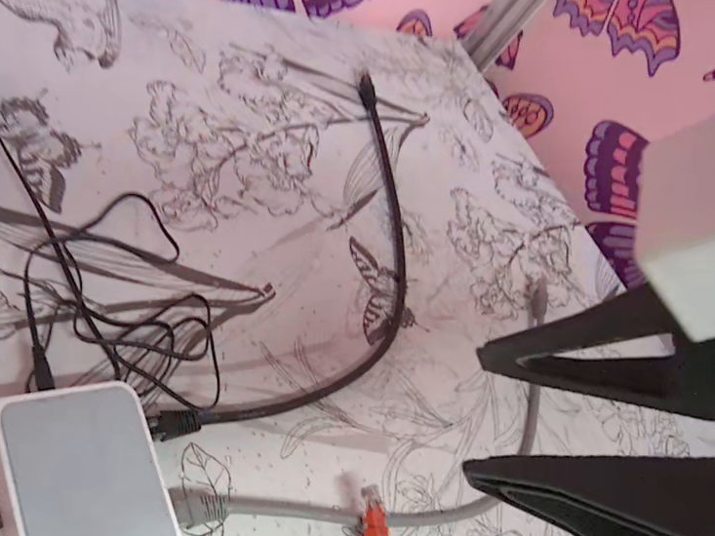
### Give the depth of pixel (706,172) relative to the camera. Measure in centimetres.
~13.7 cm.

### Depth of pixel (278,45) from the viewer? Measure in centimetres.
~61.5 cm.

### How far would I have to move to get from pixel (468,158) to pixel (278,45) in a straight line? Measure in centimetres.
~22.3 cm.

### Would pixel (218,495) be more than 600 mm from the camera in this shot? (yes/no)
No.

